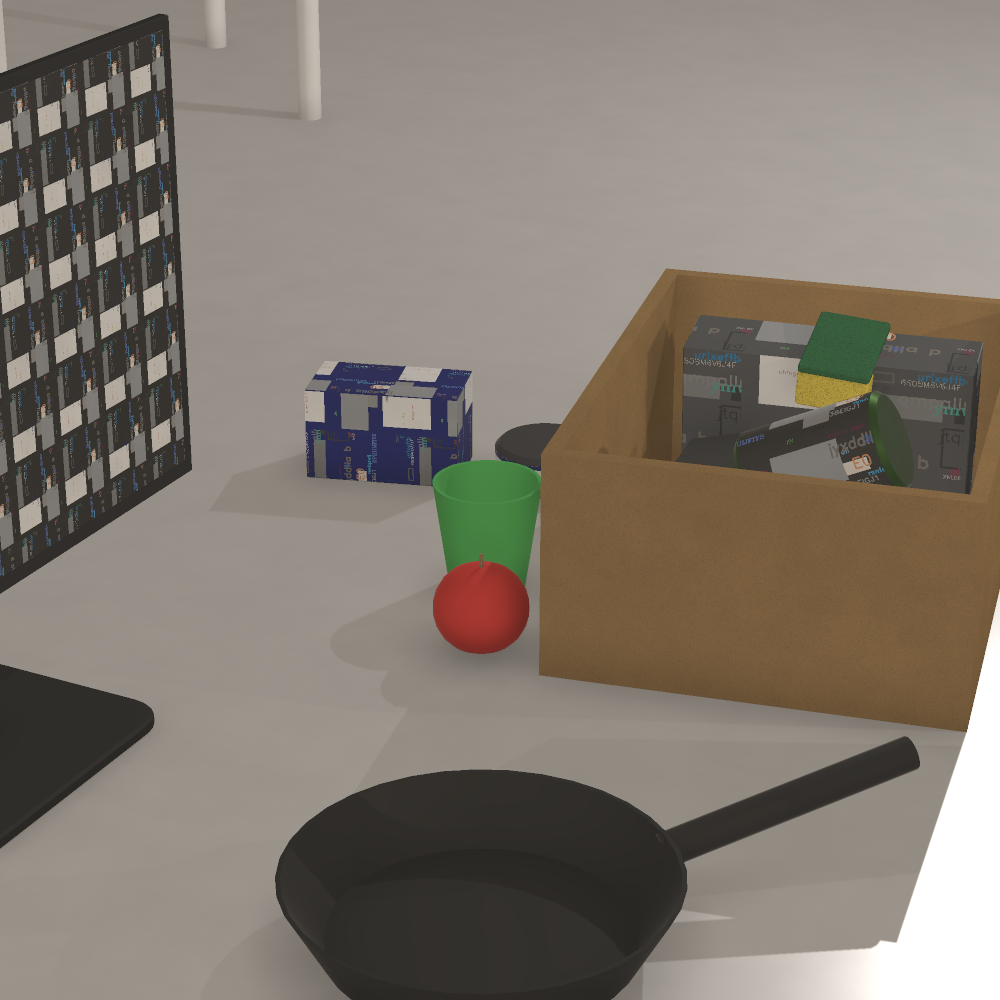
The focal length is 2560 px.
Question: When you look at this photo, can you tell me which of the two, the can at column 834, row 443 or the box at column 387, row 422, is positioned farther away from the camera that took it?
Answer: box

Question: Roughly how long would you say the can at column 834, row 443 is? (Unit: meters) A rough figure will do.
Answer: 0.1

